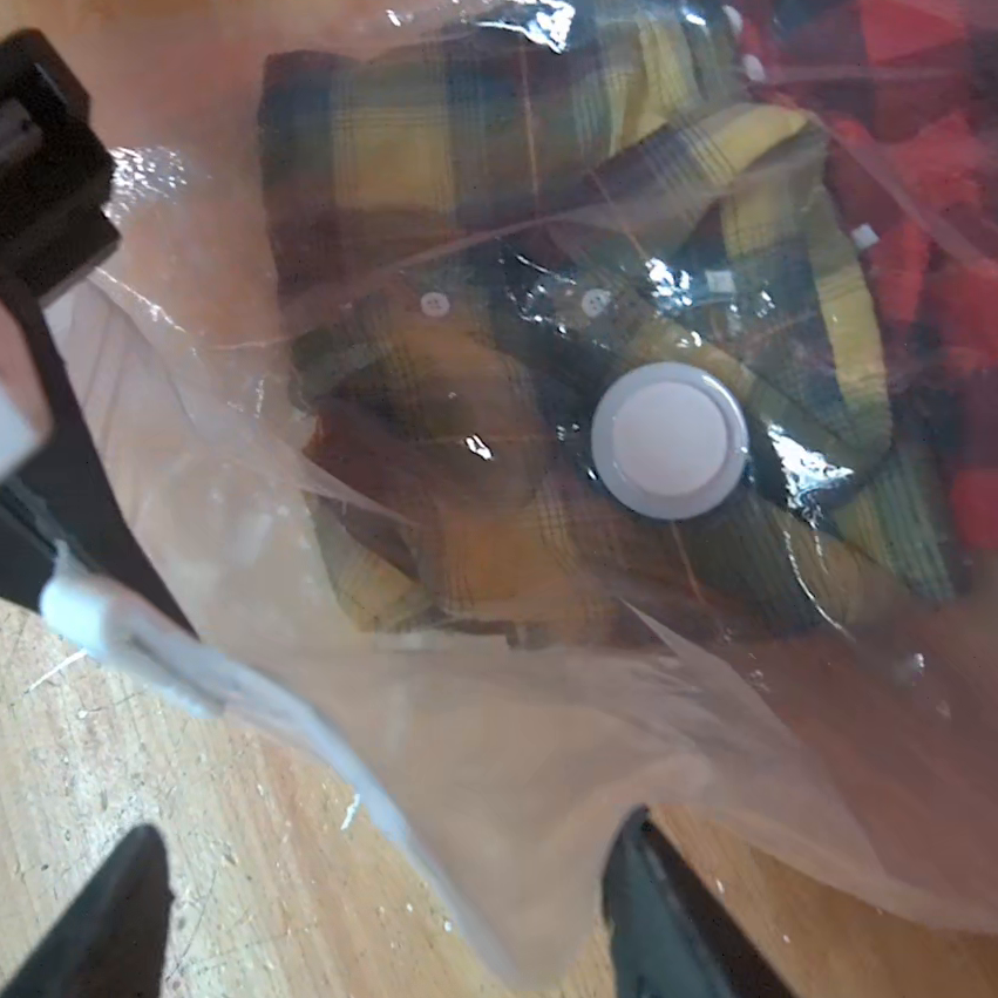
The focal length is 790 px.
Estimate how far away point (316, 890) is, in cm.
29.8
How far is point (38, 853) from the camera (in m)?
0.313
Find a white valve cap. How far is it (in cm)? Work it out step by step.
Location: (667, 447)
Edges: (614, 496), (723, 387)
Size in pixels = √((723 - 614)² + (496 - 387)²) = 154 px
Actual size ≈ 6.0 cm
Depth = focal length × actual size / size in pixels = 790 × 6.0 / 154 = 30.8 cm
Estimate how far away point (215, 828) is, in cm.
31.0
